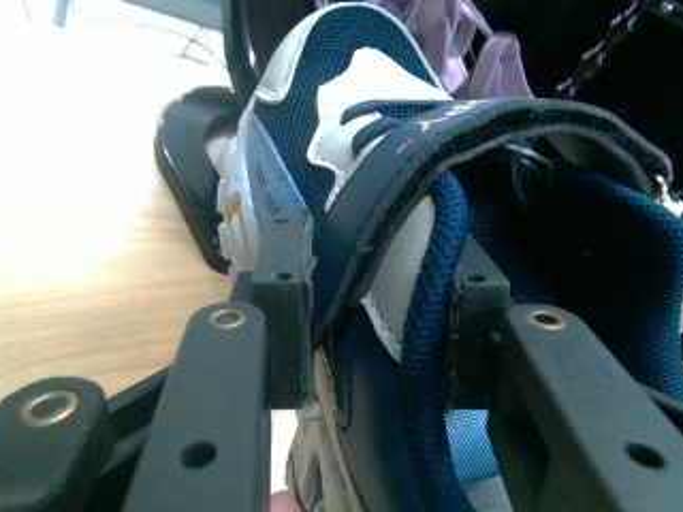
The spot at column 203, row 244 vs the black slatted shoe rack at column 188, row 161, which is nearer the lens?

spot at column 203, row 244

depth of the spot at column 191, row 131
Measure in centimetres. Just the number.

37.2

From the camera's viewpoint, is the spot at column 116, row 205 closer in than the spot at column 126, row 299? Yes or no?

No

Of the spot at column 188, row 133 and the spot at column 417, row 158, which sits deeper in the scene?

spot at column 188, row 133

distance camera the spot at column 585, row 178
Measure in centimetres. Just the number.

10.4

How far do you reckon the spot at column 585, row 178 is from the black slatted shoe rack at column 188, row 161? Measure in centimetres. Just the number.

29.6

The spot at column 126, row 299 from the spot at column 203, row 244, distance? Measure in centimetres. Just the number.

6.5

